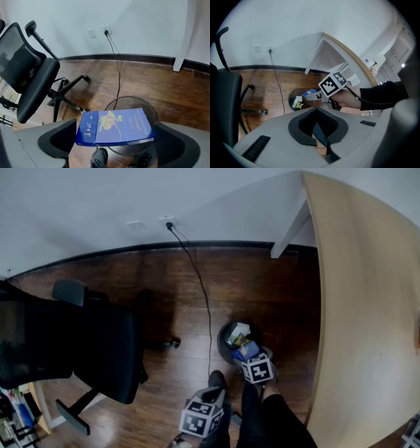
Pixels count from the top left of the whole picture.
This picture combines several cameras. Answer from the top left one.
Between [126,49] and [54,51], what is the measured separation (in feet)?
5.383

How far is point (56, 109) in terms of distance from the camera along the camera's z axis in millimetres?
687

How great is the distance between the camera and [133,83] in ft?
2.006

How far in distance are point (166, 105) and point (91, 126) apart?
54.6cm

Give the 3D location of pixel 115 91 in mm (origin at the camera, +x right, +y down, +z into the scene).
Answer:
(91, 68, 649)

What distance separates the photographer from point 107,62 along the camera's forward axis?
0.913 m

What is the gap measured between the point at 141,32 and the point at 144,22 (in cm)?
7.9

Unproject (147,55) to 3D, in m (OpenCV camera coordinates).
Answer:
(0.381, -0.264, 0.584)

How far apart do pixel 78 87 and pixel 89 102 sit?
27.6 centimetres

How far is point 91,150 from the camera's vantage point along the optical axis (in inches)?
18.28

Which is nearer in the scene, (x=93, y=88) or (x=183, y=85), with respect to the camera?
(x=183, y=85)

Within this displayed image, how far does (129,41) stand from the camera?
582 mm

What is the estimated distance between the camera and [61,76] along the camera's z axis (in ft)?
4.263

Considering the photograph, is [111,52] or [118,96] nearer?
[118,96]

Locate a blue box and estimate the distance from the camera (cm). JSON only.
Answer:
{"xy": [115, 126], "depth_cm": 8.5}

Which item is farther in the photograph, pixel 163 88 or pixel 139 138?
pixel 163 88

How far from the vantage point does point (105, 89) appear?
0.712 m

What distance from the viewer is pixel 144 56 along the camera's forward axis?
61.8 cm
